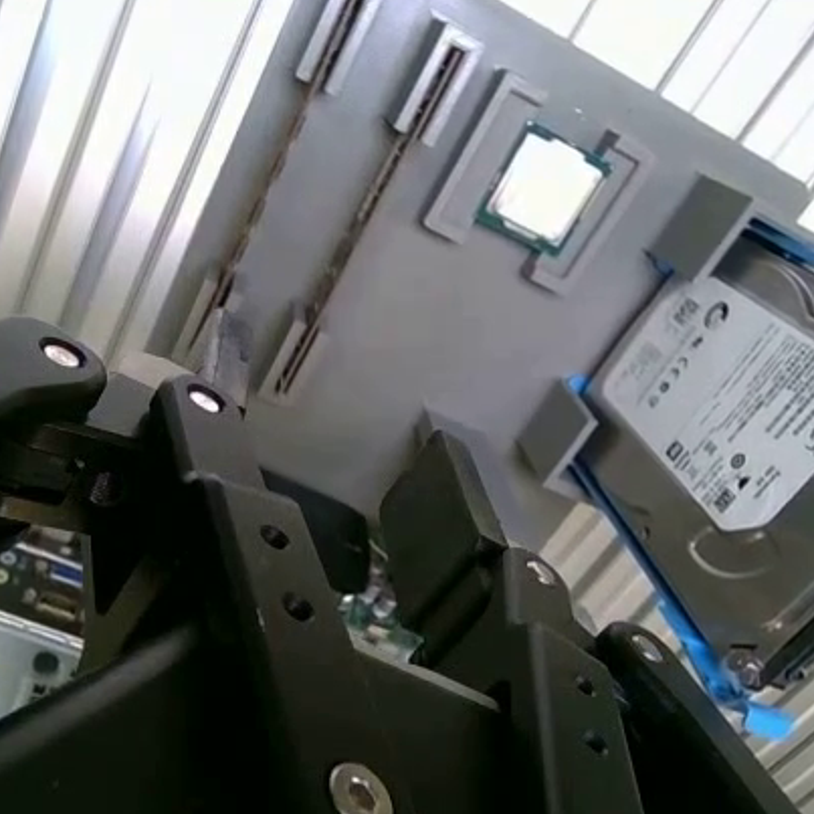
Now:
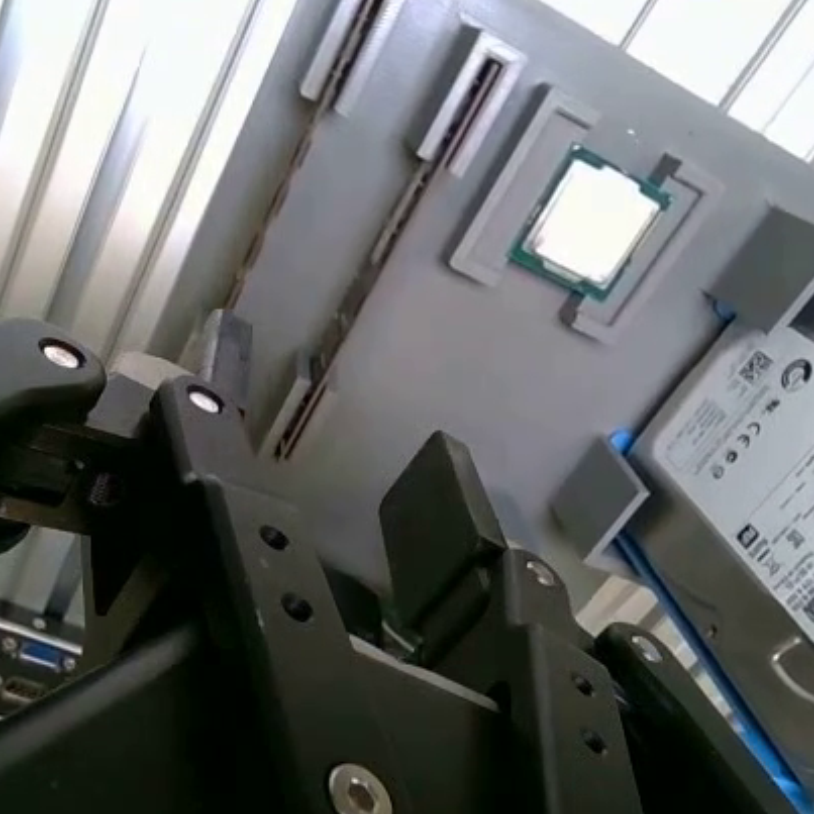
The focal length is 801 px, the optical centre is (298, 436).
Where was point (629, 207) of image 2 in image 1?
[576, 173]
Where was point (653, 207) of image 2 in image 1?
[596, 174]
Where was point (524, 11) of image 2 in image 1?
[483, 7]
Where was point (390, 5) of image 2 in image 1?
[370, 2]
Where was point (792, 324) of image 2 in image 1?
[714, 273]
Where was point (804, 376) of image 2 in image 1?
[722, 316]
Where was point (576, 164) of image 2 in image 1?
[530, 137]
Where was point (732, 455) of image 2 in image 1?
[665, 386]
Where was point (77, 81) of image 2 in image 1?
[108, 67]
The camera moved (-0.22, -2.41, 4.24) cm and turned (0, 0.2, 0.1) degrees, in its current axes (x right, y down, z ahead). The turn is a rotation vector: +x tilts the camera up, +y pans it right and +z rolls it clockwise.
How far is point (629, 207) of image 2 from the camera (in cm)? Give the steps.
In image 1: (576, 173)
Lens distortion: small
With the camera's turn undone = (576, 173) rotated by (0, -0.2, -0.1) degrees = (572, 173)
Disparity in x = 572 - 629 = -57 px
Pixels from centre = 572 - 298 = 274 px
Depth = (focal length * move right - pixels from centre * move ahead) / disparity = (801 * (-0.22) - 274 * 4.24) / (-57) = (-176.22 - 1161.76) / (-57) = -1337.98 / (-57) = 23.5 cm
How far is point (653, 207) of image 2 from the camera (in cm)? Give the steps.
In image 1: (596, 174)
Lens distortion: small
With the camera's turn undone = (596, 174) rotated by (0, -0.2, -0.1) degrees = (592, 174)
Disparity in x = 592 - 653 = -61 px
Pixels from centre = 592 - 298 = 294 px
Depth = (focal length * move right - pixels from centre * move ahead) / disparity = (801 * (-0.22) - 294 * 4.24) / (-61) = (-176.22 - 1246.56) / (-61) = -1422.78 / (-61) = 23.3 cm
